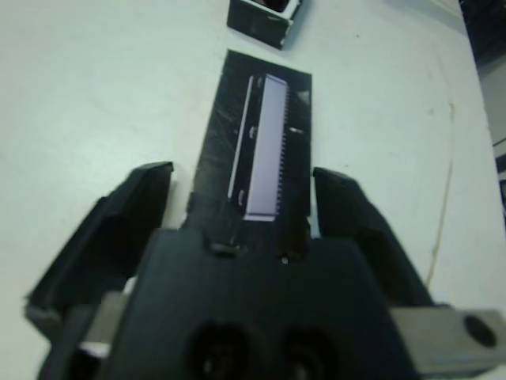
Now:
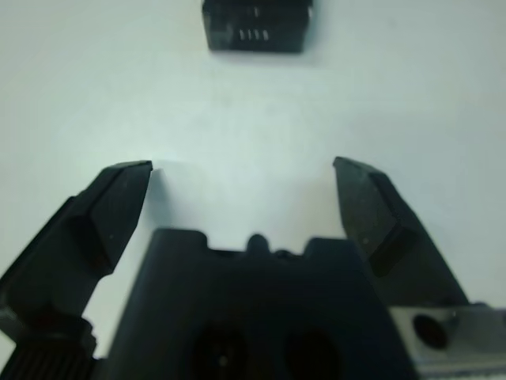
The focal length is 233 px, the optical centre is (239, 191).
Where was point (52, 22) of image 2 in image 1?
out of view
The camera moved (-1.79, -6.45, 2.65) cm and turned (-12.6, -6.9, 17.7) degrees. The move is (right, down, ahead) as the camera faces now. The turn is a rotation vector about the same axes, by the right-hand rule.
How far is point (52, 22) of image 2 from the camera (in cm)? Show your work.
Same point in image 1: out of view, so can't triangulate
Depth by eye ≈ 14.9 cm
